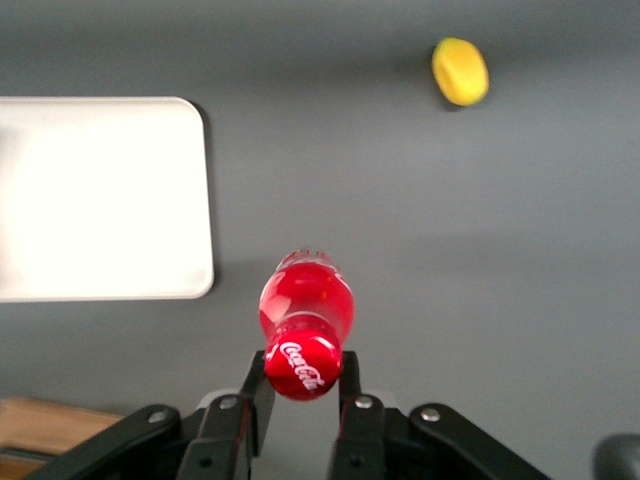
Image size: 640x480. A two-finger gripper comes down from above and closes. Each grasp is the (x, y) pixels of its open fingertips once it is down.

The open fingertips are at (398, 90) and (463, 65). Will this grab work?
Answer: No

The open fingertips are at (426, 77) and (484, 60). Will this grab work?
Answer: Yes

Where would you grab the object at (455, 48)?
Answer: [[425, 82], [486, 63]]

